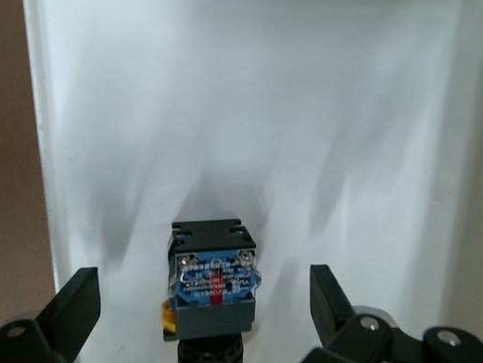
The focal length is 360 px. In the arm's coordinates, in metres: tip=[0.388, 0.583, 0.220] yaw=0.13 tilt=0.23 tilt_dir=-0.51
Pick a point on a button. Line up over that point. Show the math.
Button: pixel (210, 281)
Going straight down, the gripper lands at: (204, 272)
Offset right in the picture ≈ 0.001 m
Offset up in the picture ≈ 0.007 m (measured parallel to the ground, though from here the point appears below the landing spot)
Picture right, in the arm's axes = (cos(yaw), sin(yaw)) = (cos(0.13), sin(0.13)) = (0.992, 0.130)
Picture up, in the arm's axes = (-sin(yaw), cos(yaw)) = (-0.130, 0.992)
Move = offset right * picture right + offset up * picture up = 0.001 * (0.992, 0.130) + 0.007 * (-0.130, 0.992) = (0.000, 0.007) m
Goal = tip + move = (0.388, 0.583) + (0.000, 0.007) = (0.388, 0.590) m
Length of the move = sqrt(0.000^2 + 0.007^2) = 0.007 m
Lined up before moving (within 0.02 m)? 0.007 < 0.02, so yes
